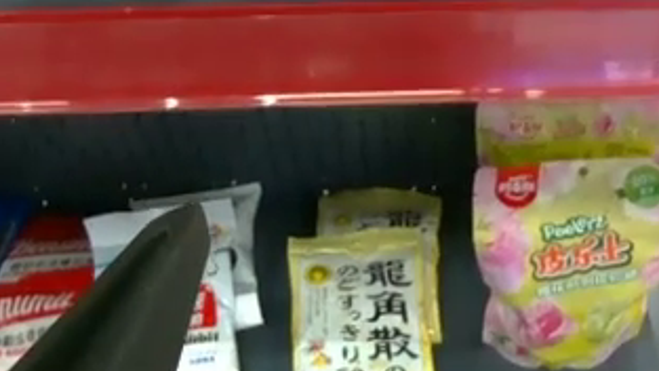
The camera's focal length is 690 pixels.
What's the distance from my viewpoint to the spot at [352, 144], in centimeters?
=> 75.4 centimeters
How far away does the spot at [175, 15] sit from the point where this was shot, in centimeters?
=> 31.7 centimeters
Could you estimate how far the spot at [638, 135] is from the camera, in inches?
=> 24.4 inches
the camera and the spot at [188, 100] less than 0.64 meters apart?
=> yes
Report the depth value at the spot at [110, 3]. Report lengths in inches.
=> 12.5 inches
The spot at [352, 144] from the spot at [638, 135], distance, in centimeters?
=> 29.6 centimeters
